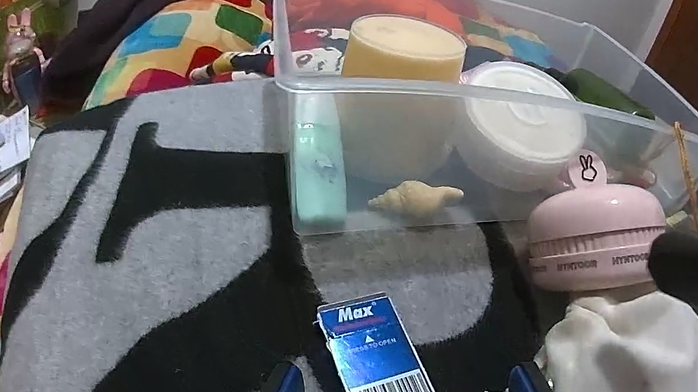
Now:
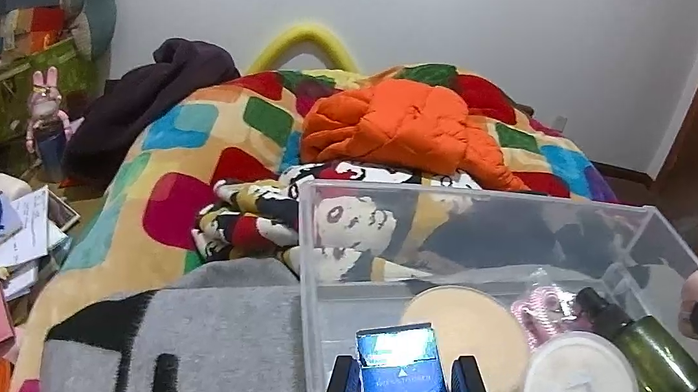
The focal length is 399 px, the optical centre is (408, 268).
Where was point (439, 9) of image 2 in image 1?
out of view
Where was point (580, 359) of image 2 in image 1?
[521, 82]
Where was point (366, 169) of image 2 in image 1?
[333, 30]
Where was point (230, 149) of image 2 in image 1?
[203, 48]
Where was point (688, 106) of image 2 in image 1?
[660, 26]
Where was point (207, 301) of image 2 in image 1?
[186, 90]
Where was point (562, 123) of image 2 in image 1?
hidden
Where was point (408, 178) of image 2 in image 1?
hidden
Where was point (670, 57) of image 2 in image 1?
out of view
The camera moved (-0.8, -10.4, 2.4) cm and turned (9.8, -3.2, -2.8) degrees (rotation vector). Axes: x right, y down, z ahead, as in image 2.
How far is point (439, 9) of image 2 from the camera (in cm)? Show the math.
Match in image 1: out of view, so can't triangulate
Estimated depth ≈ 143.8 cm
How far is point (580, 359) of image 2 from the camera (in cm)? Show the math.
Match in image 1: (521, 82)
Lens distortion: too large to triangulate
Estimated depth ≈ 17.1 cm
